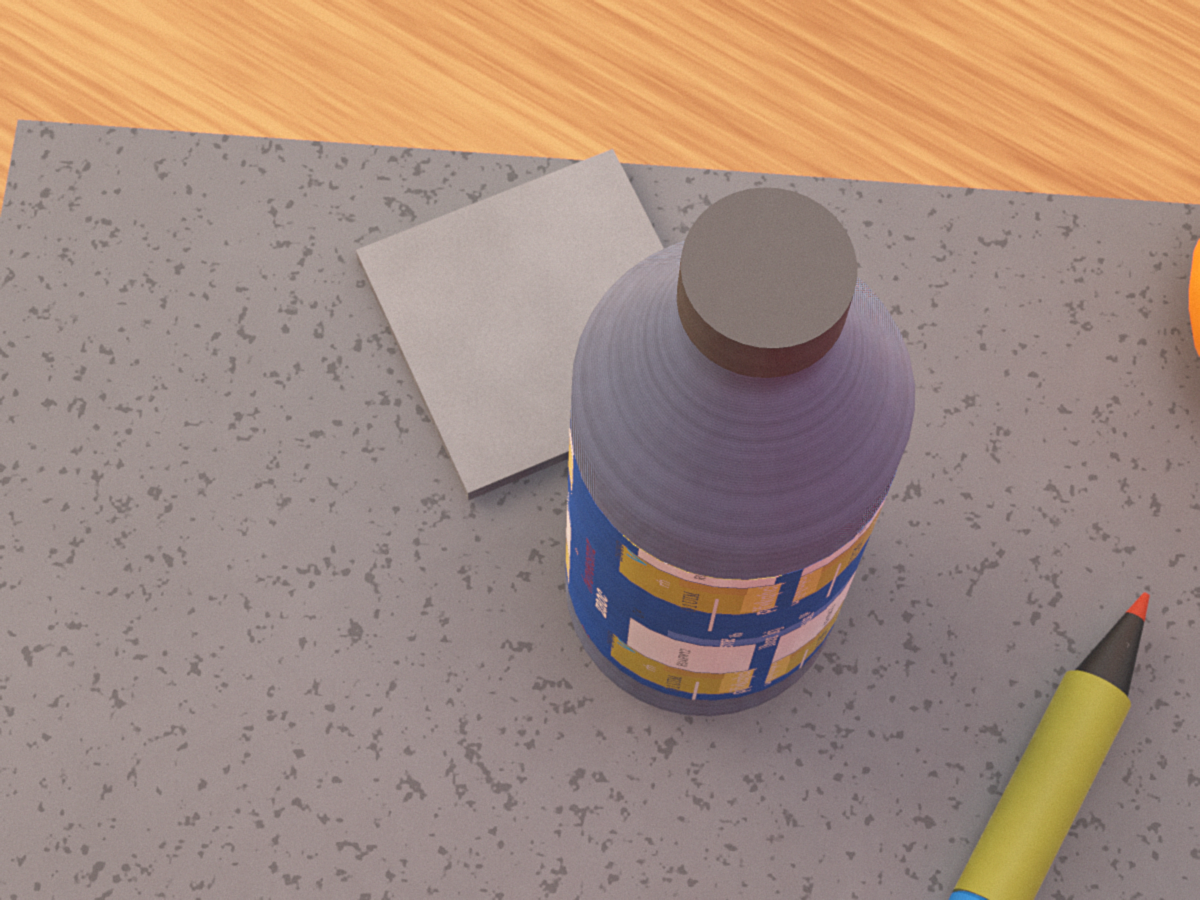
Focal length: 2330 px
The segment joining the point at (594, 466) and the bottle at pixel (730, 454) has a length of 3.1 centimeters.
Seen from the camera, of the bottle at pixel (730, 454) and the point at (291, 401) the further one is the point at (291, 401).
From the viewpoint, the point at (11, 570) is farther than the point at (594, 466) by approximately 11.9 centimeters.
The direct distance between the point at (11, 570) and the tile at pixel (507, 311) works out to 13.5 centimeters.
The picture puts the tile at pixel (507, 311) at a depth of 57.8 centimeters.
Between the point at (709, 438) and the point at (571, 635), the nearer to the camera turns out to be the point at (709, 438).
